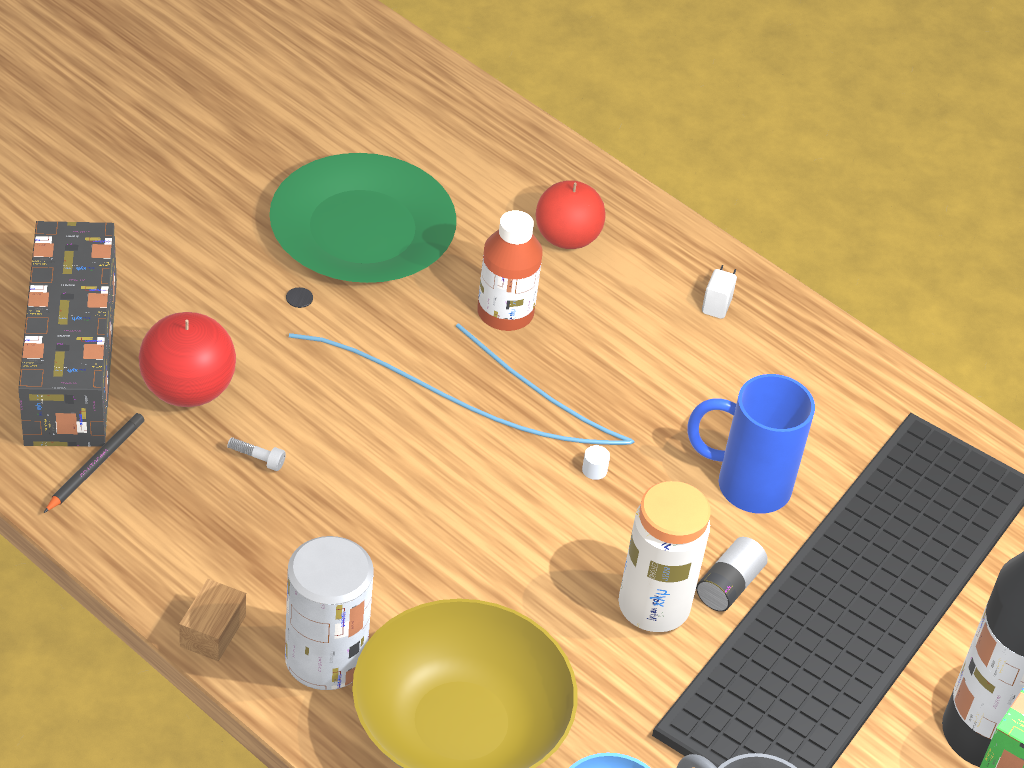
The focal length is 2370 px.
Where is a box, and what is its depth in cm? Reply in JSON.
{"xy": [68, 335], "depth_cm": 202.2}
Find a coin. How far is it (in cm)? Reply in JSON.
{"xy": [299, 297], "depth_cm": 217.7}
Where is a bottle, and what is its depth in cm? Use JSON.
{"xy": [510, 273], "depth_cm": 212.1}
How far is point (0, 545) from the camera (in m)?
2.720
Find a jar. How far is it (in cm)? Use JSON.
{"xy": [665, 556], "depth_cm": 187.8}
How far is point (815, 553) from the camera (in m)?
2.009
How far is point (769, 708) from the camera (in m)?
1.900
